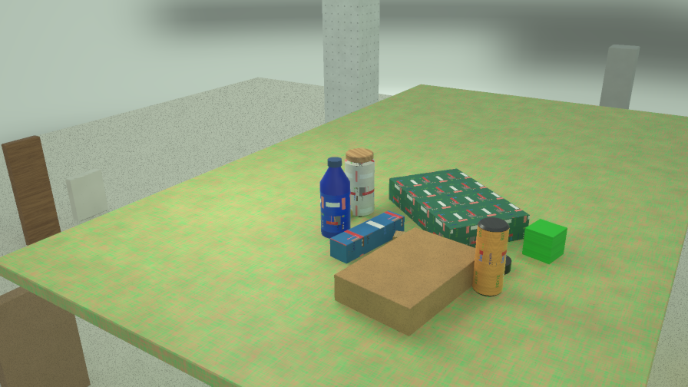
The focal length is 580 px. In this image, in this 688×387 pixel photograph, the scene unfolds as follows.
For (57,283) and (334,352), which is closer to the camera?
(334,352)

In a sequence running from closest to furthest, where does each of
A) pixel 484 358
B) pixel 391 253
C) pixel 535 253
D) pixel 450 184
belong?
pixel 484 358
pixel 391 253
pixel 535 253
pixel 450 184

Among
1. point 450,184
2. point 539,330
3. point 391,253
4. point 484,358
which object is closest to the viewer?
point 484,358

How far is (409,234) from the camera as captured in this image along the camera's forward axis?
1.14m

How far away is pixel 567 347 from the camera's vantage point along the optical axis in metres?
0.89

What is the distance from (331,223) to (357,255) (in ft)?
0.34

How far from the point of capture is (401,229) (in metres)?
1.25

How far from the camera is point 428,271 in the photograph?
1.00 metres

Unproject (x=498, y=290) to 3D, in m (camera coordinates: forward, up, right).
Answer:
(1.021, -0.171, 0.273)

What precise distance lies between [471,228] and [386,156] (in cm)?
60.2

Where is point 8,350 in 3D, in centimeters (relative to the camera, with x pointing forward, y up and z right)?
(184.4, -49.9, -106.8)

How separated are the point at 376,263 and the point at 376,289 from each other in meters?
0.08

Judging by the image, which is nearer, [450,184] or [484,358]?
[484,358]

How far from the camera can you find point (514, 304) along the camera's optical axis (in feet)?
3.29

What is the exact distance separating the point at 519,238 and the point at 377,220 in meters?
0.30

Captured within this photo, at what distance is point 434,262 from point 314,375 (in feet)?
1.03

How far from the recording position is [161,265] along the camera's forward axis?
1141 mm

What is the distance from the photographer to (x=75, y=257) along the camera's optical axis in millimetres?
1173

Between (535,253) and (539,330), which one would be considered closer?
(539,330)

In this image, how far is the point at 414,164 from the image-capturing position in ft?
5.43

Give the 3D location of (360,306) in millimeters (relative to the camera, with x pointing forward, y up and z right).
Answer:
(979, -191, 28)

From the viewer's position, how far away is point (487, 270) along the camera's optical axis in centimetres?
100.3

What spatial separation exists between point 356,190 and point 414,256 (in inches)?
11.56
